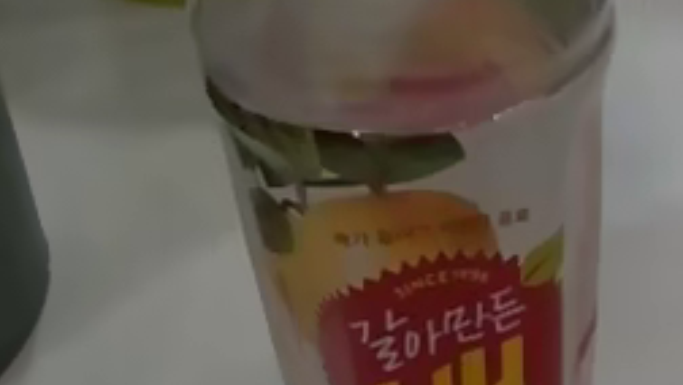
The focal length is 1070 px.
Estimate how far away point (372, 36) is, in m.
0.143
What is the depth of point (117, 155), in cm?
39.6
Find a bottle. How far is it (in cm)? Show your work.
Location: (410, 101)
Edge pixels: (199, 58), (608, 58)
Size in pixels = 608 − 199 = 409 px
Real size ≈ 6.1 cm
Depth = focal length × real size / size in pixels = 1070 × 6.1 / 409 = 16.0 cm
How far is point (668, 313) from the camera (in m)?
0.310
